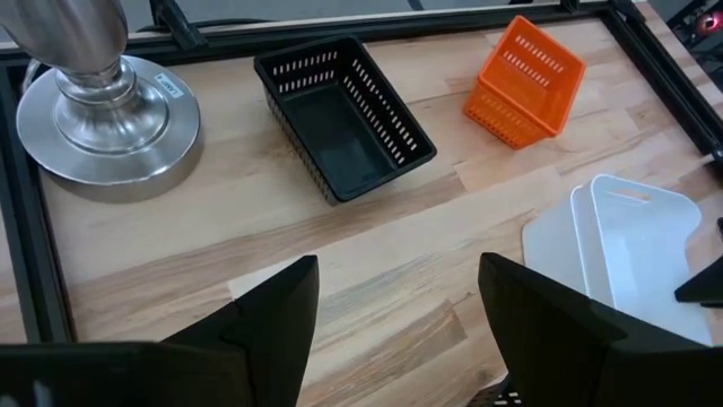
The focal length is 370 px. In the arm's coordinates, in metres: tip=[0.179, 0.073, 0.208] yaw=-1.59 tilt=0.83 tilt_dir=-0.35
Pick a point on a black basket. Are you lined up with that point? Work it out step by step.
Black basket: pixel (355, 133)
Spot straight below the gripper: (287, 334)
Error right in the picture ~ 0.053 m
Error up in the picture ~ 0.206 m
Picture right, in the arm's axes = (cos(yaw), sin(yaw)) = (cos(-1.59), sin(-1.59)) = (-0.019, -1.000)
Picture up, in the arm's axes = (-sin(yaw), cos(yaw)) = (1.000, -0.019)
Move = error right * picture right + error up * picture up = 0.053 * (-0.019, -1.000) + 0.206 * (1.000, -0.019) = (0.205, -0.057) m
Target = tip + move = (0.179, 0.073) + (0.205, -0.057) = (0.384, 0.016) m
Length of the move = sqrt(0.205**2 + (-0.057)**2) = 0.213 m
Lined up (within 0.02 m)? 0.213 >= 0.02, so no
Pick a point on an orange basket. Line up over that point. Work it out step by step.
Orange basket: pixel (505, 113)
Spot straight below the gripper: (287, 334)
Error right in the picture ~ 0.226 m
Error up in the picture ~ 0.249 m
Picture right, in the arm's axes = (cos(yaw), sin(yaw)) = (cos(-1.59), sin(-1.59)) = (-0.019, -1.000)
Picture up, in the arm's axes = (-sin(yaw), cos(yaw)) = (1.000, -0.019)
Move = error right * picture right + error up * picture up = 0.226 * (-0.019, -1.000) + 0.249 * (1.000, -0.019) = (0.245, -0.231) m
Target = tip + move = (0.179, 0.073) + (0.245, -0.231) = (0.424, -0.158) m
Length of the move = sqrt(0.245**2 + (-0.231)**2) = 0.337 m
Lined up already (within 0.02 m)? 0.337 >= 0.02, so no
